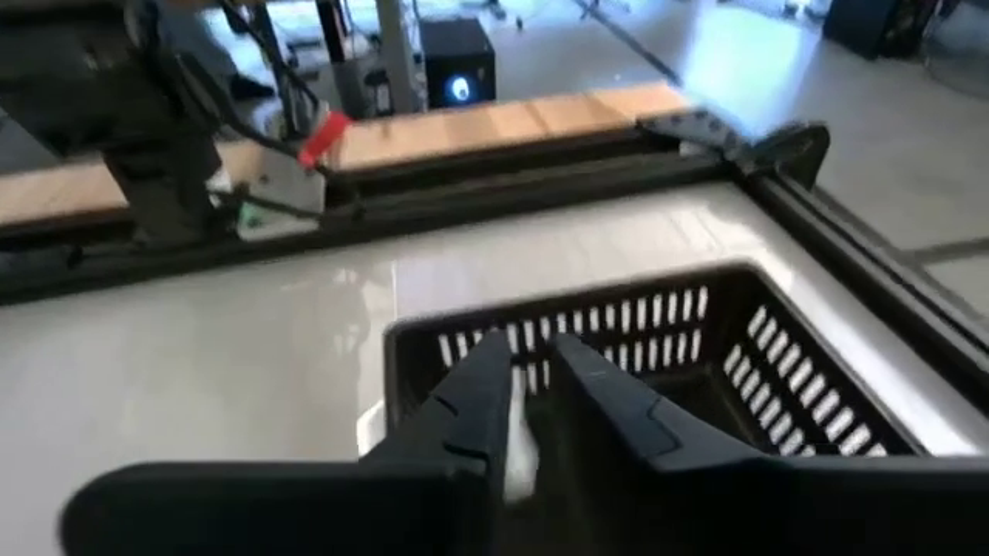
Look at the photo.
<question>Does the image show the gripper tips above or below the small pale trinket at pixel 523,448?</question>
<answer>In the image, the gripper tips are above the small pale trinket at pixel 523,448.</answer>
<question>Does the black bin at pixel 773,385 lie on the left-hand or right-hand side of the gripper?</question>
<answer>I'd say right.</answer>
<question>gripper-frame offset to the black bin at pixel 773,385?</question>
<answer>Move the gripper 0.099 metres right, 0.053 metres down and 0.073 metres forward.</answer>
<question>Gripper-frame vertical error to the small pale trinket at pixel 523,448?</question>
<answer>Move 0.084 metres down.</answer>
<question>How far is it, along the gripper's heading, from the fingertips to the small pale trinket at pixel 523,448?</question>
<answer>It's 0.073 metres.</answer>
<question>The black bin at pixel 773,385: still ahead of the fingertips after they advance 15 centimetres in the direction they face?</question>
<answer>No.</answer>
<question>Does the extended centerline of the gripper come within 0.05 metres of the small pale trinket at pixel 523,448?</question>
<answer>No.</answer>
